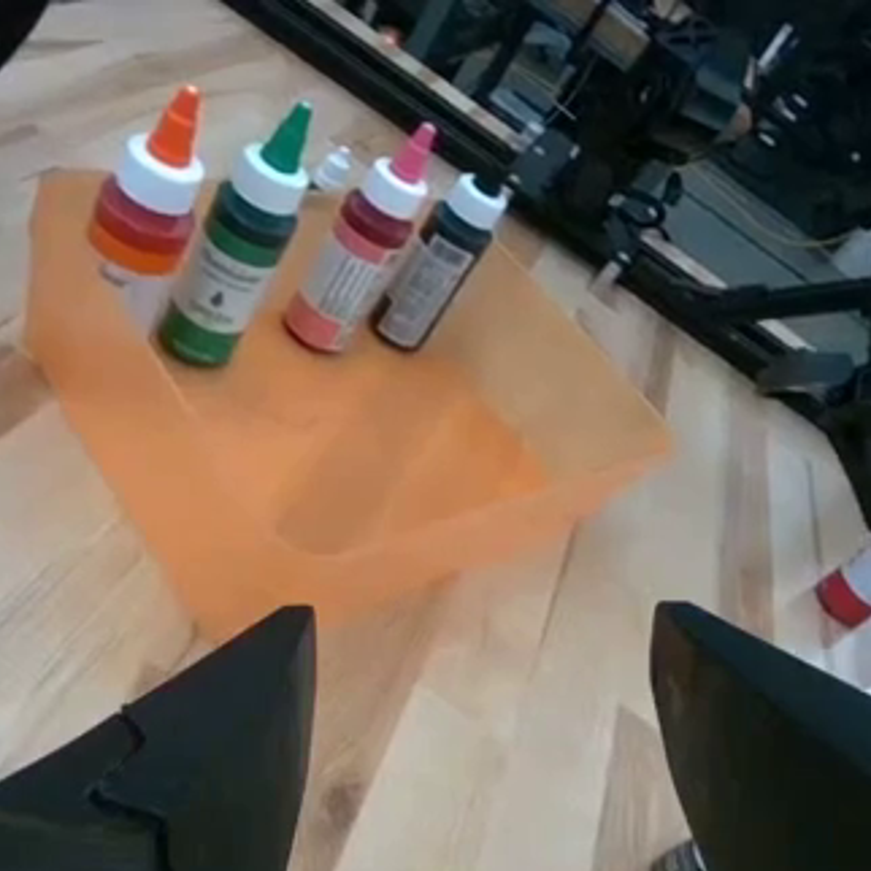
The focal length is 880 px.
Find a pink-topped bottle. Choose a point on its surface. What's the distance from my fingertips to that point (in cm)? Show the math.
Where the fingertips would meet: pixel (493, 649), depth ≈ 11.0 cm
Pink-topped bottle: pixel (336, 296), depth ≈ 41.9 cm
Ahead = object depth − fingertip depth = 41.9 − 11.0 = 30.9 cm
Right of the fingertips ≈ -4.6 cm
Down from the fingertips ≈ -11.5 cm
Distance = √(ahead² + right² + down²) = √(30.9² + (-4.6)² + (-11.5)²) = 33.3 cm
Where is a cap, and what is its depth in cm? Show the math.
Position in the image: (163, 174)
Opposite edges: (125, 151), (193, 151)
Apparent span = 193 − 125 = 68 px
Real span ≈ 2.3 cm
Distance from the camera = focal length × real span / apparent span = 880 × 2.3 / 68 = 29.8 cm
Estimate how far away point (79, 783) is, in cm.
6.3
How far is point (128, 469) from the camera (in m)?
0.309
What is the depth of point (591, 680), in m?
0.389
